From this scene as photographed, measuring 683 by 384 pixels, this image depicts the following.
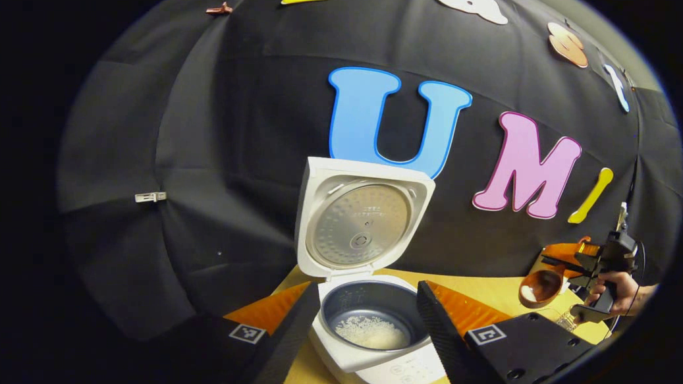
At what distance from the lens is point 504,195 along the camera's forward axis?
461mm

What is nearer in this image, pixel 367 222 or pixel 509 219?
pixel 367 222

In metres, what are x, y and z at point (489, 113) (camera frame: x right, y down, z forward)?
(0.351, -0.220, 0.387)

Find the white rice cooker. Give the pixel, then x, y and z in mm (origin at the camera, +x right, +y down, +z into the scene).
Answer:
(370, 337), at (47, 349, 342)

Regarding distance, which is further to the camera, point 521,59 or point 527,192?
point 527,192

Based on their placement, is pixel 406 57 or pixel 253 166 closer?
pixel 406 57

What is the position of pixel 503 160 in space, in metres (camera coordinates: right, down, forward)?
(0.414, -0.094, 0.421)

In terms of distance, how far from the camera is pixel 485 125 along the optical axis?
1.319 ft

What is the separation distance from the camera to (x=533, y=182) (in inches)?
16.40

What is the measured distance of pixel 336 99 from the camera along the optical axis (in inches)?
17.59

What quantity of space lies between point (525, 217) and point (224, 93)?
1007 millimetres

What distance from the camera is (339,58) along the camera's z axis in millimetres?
409

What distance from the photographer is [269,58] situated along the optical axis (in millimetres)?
429

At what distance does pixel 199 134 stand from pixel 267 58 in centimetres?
30.7

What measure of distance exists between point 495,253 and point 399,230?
0.475 metres

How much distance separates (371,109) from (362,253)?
1.169ft

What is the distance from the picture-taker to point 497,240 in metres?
0.540

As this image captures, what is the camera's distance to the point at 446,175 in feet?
1.578
